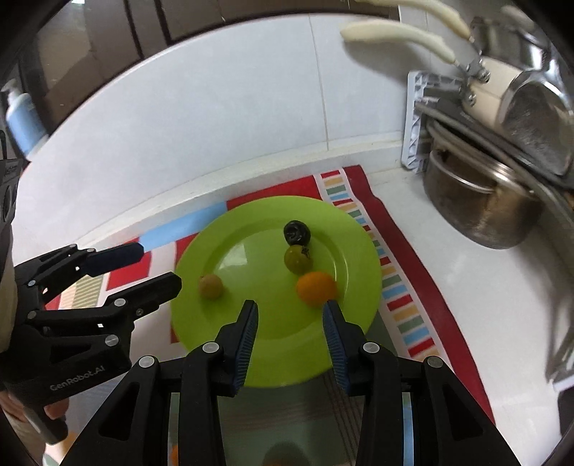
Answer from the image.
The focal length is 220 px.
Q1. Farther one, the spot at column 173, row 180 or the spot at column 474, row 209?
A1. spot at column 173, row 180

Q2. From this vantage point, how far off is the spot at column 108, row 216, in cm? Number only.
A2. 27.5

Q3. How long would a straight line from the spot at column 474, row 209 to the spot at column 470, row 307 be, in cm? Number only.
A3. 10.9

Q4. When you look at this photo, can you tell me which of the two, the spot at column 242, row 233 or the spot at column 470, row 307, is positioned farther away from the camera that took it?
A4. spot at column 242, row 233

